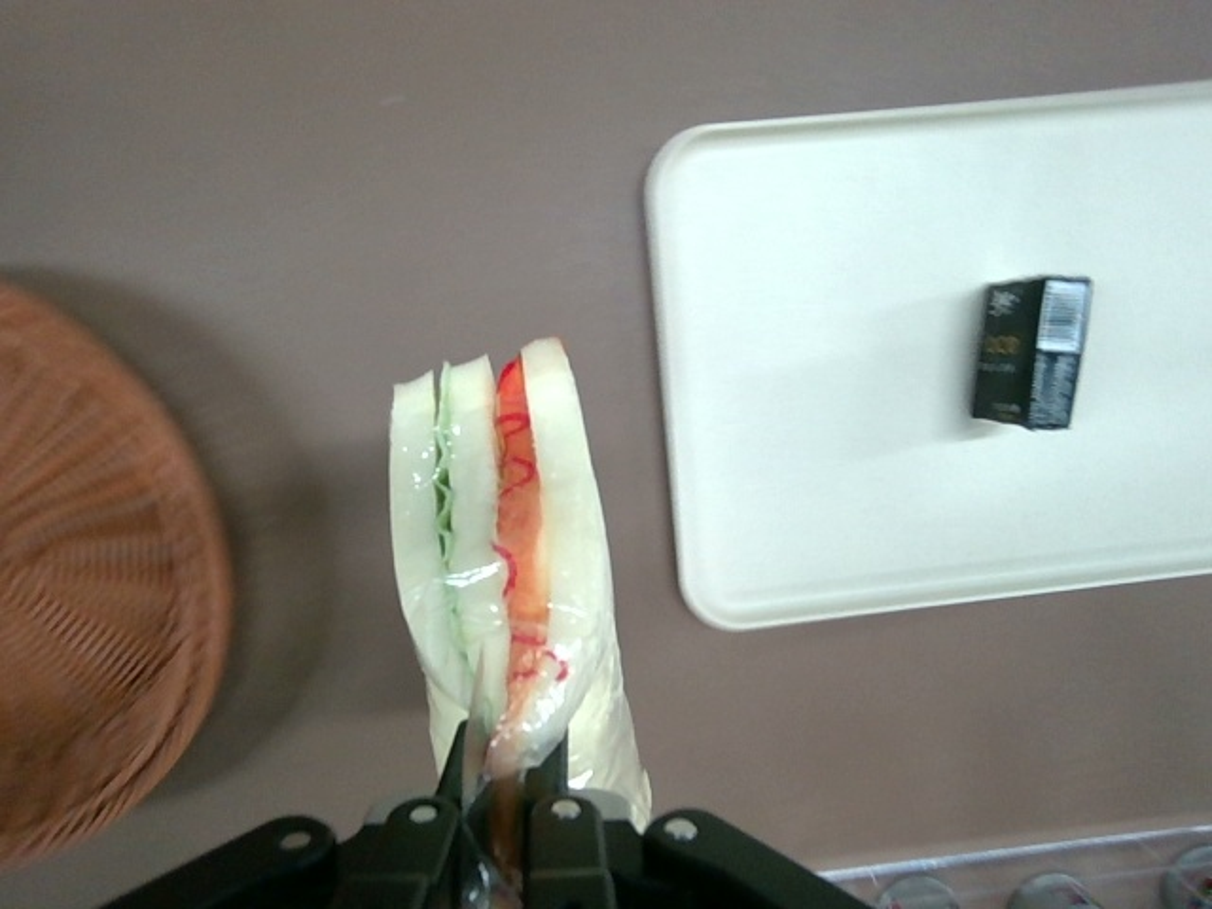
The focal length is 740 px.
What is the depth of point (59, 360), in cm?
31.6
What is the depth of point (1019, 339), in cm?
35.9
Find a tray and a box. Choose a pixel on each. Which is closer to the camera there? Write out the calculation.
Tray: at (796, 419), depth ≈ 39.8 cm
Box: at (1031, 353), depth ≈ 35.1 cm
Compare the depths: 35.1 < 39.8
Closer to the camera: box
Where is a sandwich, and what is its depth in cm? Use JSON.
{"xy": [510, 569], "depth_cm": 15.1}
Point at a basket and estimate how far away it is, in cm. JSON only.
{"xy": [95, 606], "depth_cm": 38.0}
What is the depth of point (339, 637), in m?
0.405
